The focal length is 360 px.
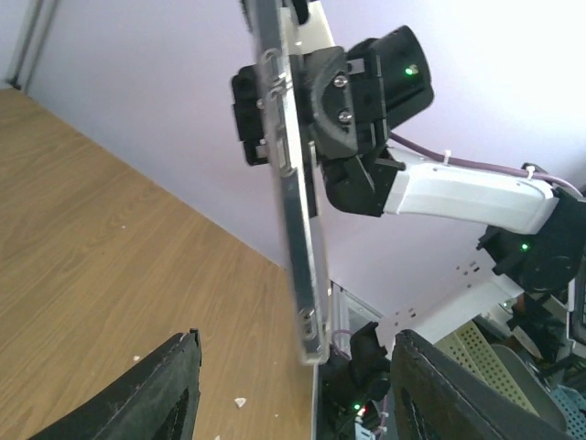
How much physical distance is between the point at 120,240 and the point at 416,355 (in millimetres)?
549

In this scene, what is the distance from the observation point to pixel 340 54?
20.5cm

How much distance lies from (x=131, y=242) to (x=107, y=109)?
1.030ft

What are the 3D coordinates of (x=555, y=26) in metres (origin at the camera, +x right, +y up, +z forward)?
(0.432, 0.324, 0.583)

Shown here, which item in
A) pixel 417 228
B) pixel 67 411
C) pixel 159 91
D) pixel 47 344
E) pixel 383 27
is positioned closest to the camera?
pixel 67 411

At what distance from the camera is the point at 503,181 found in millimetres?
365

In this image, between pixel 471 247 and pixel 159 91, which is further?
pixel 471 247

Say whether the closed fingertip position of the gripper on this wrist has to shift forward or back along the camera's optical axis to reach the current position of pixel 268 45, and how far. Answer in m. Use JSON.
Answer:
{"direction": "forward", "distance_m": 0.018}

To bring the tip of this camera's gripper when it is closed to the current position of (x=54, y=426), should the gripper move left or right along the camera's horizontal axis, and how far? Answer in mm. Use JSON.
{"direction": "left", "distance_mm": 37}

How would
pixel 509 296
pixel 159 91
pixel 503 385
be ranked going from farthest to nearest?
pixel 503 385 > pixel 159 91 > pixel 509 296

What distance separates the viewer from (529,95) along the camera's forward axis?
636mm

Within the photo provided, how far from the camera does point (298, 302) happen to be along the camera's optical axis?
134 mm

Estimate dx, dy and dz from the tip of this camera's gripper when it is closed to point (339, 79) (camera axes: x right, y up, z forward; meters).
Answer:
(0.027, 0.119, 0.116)

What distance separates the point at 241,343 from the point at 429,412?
514 mm

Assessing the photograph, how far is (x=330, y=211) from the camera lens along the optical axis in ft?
2.562

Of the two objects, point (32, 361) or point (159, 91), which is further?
point (159, 91)

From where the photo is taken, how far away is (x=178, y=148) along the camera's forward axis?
2.399 feet

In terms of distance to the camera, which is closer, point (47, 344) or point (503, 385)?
point (47, 344)

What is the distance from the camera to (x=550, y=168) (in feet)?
2.277

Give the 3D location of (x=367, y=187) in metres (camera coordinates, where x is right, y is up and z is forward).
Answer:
(0.072, 0.034, 0.339)

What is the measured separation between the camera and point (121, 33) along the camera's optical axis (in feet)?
2.088

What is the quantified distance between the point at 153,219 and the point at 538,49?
720 mm

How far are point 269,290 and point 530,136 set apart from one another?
0.573 metres

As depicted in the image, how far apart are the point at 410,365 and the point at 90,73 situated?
2.575 feet

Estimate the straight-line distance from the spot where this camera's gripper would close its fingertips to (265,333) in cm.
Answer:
53.3

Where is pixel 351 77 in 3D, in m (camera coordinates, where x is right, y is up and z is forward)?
(0.039, 0.096, 0.234)

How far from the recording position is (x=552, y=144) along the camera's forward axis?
67.2 cm
